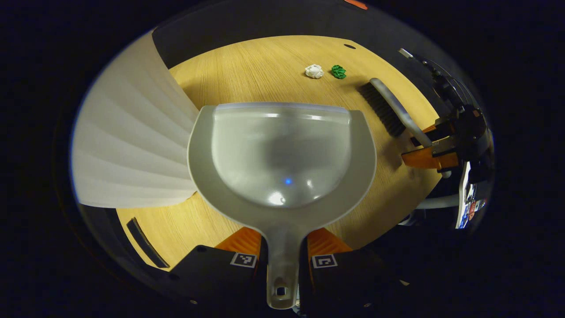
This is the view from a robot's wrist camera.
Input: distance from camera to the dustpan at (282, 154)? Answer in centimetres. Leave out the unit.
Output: 15.5
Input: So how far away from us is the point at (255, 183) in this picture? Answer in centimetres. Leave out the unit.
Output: 14.8
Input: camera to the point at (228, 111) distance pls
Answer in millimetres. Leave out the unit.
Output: 154
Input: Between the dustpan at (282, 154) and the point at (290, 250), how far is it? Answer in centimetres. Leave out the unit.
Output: 10.9
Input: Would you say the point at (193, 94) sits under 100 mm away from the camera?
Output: no
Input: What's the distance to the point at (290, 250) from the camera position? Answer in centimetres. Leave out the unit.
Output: 8.5
